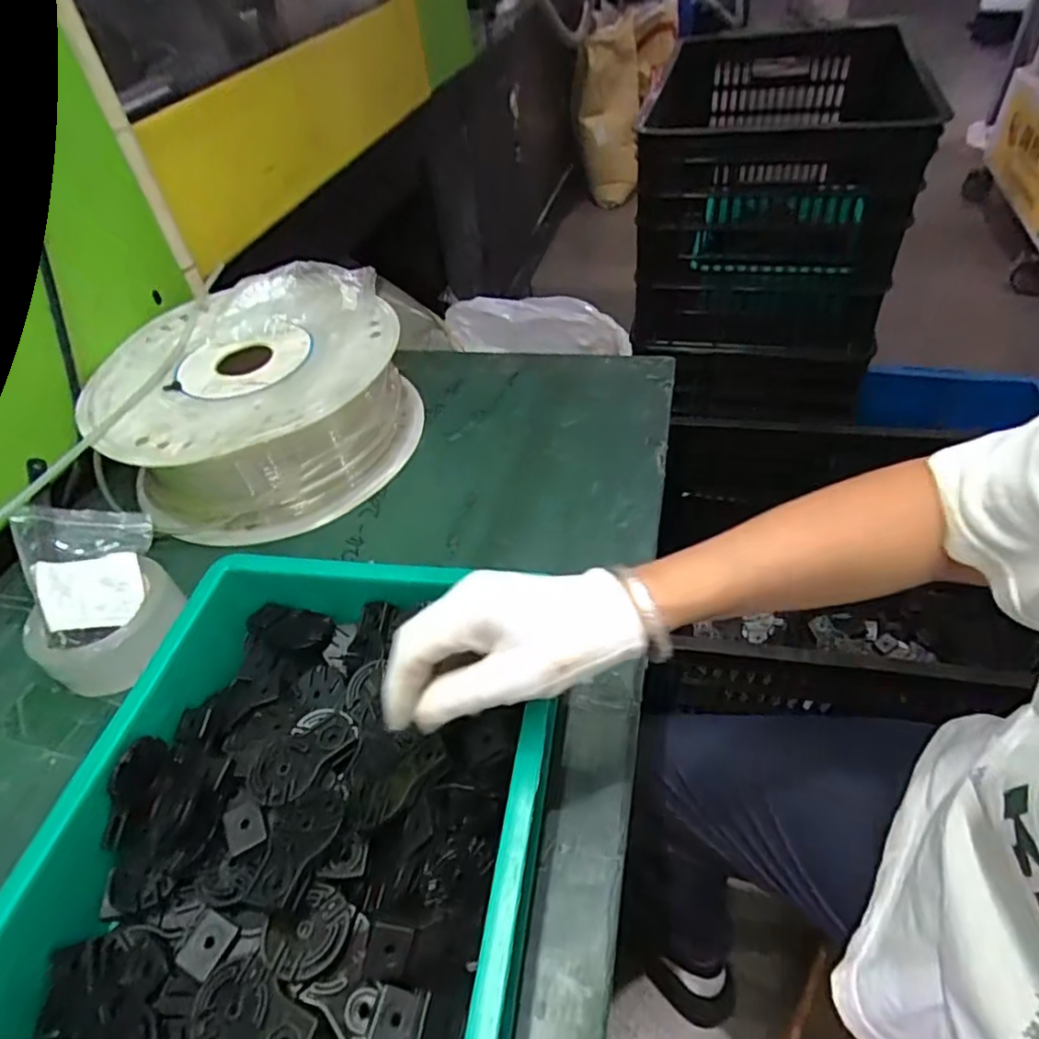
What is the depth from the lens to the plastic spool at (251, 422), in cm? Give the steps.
Edges: (94, 453), (400, 329)
Physical size across the view ≈ 34.1 cm
Size in the image = √((400 - 94)² + (453 - 329)²) = 330 px
Focal length ≈ 640 px
Depth = focal length × physical size / size in the image = 640 × 34.1 / 330 = 66.1 cm
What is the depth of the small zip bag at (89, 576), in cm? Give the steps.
Edges: (12, 536), (153, 536)
Physical size across the view ≈ 11.5 cm
Size in the image = 153 - 12 = 141 px
Depth = focal length × physical size / size in the image = 640 × 11.5 / 141 = 52.2 cm
